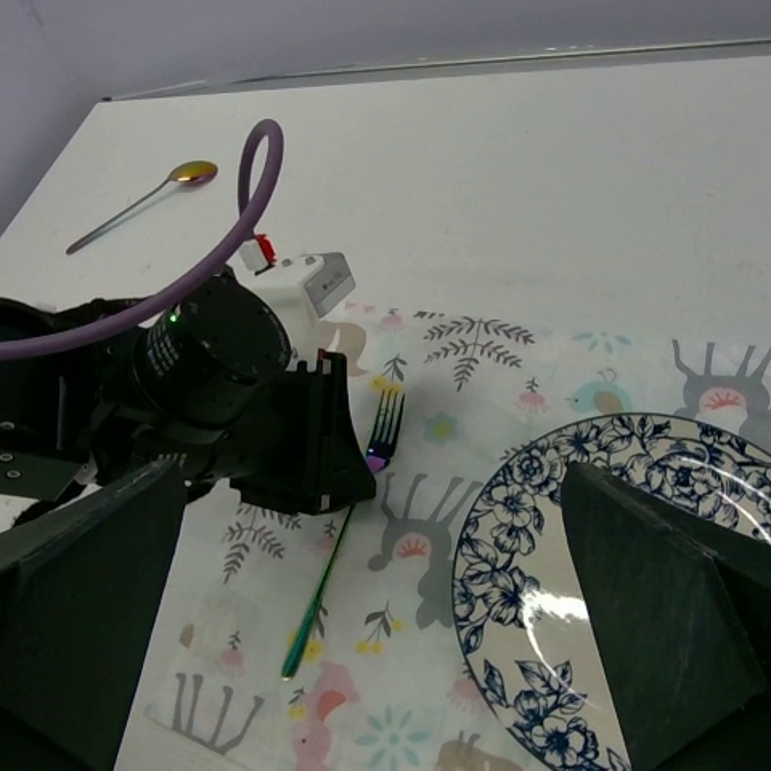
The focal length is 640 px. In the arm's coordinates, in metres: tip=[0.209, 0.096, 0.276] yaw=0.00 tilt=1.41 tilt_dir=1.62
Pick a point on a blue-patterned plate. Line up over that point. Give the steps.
Blue-patterned plate: pixel (519, 606)
Where the gripper would land: (524, 648)
Gap right in the picture ≈ 0.000 m
Gap up in the picture ≈ 0.023 m
Picture right, in the arm's axes = (cos(yaw), sin(yaw)) = (cos(0.00), sin(0.00)) = (1.000, 0.000)
Picture up, in the arm's axes = (-sin(yaw), cos(yaw)) = (0.000, 1.000)
Move = gap right · picture right + gap up · picture up = 0.000 · (1.000, 0.000) + 0.023 · (0.000, 1.000) = (0.000, 0.023) m
New position = tip + move = (0.209, 0.096) + (0.000, 0.023) = (0.209, 0.119) m
Distance to move = √(0.000² + 0.023²) = 0.023 m
Lined up to begin with (within 0.02 m)? 0.023 ≥ 0.02, so no
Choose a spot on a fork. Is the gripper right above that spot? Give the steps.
Fork: pixel (383, 440)
Where the gripper would land: (524, 648)
Gap right in the picture ≈ -0.086 m
Gap up in the picture ≈ 0.150 m
Picture right, in the arm's axes = (cos(yaw), sin(yaw)) = (cos(0.00), sin(0.00)) = (1.000, 0.000)
Picture up, in the arm's axes = (-sin(yaw), cos(yaw)) = (0.000, 1.000)
Move = gap right · picture right + gap up · picture up = -0.086 · (1.000, 0.000) + 0.150 · (0.000, 1.000) = (-0.086, 0.150) m
New position = tip + move = (0.209, 0.096) + (-0.086, 0.150) = (0.123, 0.246) m
Distance to move = √((-0.086)² + 0.150²) = 0.173 m
Lined up (within 0.02 m)? 0.173 ≥ 0.02, so no
